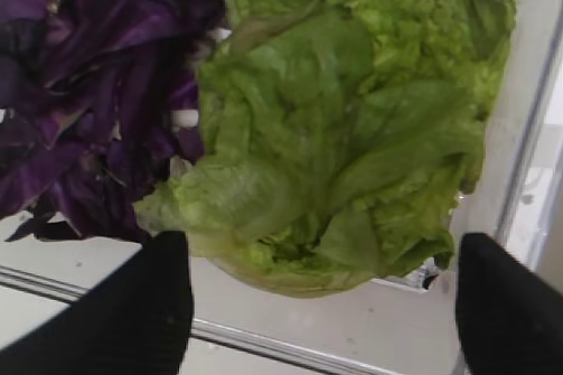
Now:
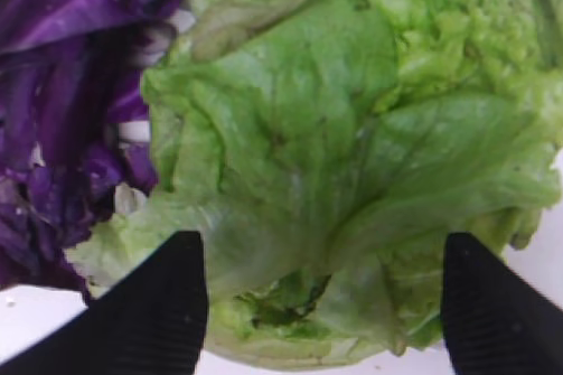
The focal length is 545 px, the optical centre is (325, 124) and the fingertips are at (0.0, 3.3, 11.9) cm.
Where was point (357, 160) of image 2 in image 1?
[347, 127]
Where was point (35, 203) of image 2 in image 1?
[112, 169]
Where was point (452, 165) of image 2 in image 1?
[414, 128]
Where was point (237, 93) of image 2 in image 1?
[263, 74]
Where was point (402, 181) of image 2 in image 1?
[379, 143]
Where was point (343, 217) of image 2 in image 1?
[337, 169]
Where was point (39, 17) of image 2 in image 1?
[127, 28]
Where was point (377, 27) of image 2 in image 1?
[358, 31]
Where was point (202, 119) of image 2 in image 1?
[238, 95]
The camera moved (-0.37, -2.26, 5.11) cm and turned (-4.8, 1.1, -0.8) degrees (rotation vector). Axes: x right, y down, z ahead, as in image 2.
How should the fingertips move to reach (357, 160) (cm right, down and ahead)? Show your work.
Match in image 1: (347, 127)
Lens distortion: small
Corrected for the turn = (347, 127) rotated by (4.8, -1.1, 0.8) degrees = (337, 82)
Disparity in y = 82 - 160 = -78 px
Pixels from centre = 82 - 124 = -42 px
Depth = (focal length * move down - pixels from centre * move ahead) / disparity = (545 * (-2.26) - (-42) * 5.11) / (-78) = (-1231.7 - (-214.62)) / (-78) = -1017.08 / (-78) = 13.0 cm
Right of the camera = (x - centre x) * depth / focal length = (357 - 325) * 13.0 / 545 = 0.8 cm
Down from the camera = (y - centre y) * depth / focal length = (160 - 124) * 13.0 / 545 = 0.9 cm
From the fingertips = (right, down, depth) - fingertips = (0.8, 0.9, 13.0) - (0.0, 3.3, 11.9) = (0.8, -2.4, 1.1) cm
Between the fingers? no
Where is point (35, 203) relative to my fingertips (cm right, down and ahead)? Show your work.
Match in image 1: (112, 169)
Lens distortion: small
Corrected for the turn = (112, 169) rotated by (4.8, -1.1, 0.8) degrees = (100, 120)
Disparity in y = 120 - 203 = -83 px
Pixels from centre = 120 - 124 = -4 px
Depth = (focal length * move down - pixels from centre * move ahead) / disparity = (545 * (-2.26) - (-4) * 5.11) / (-83) = (-1231.7 - (-20.44)) / (-83) = -1211.26 / (-83) = 14.6 cm
Right of the camera = (x - centre x) * depth / focal length = (35 - 325) * 14.6 / 545 = -7.8 cm
Down from the camera = (y - centre y) * depth / focal length = (203 - 124) * 14.6 / 545 = 2.1 cm
From the fingertips = (right, down, depth) - fingertips = (-7.8, 2.1, 14.6) - (0.0, 3.3, 11.9) = (-7.8, -1.2, 2.7) cm
Between the fingers? no
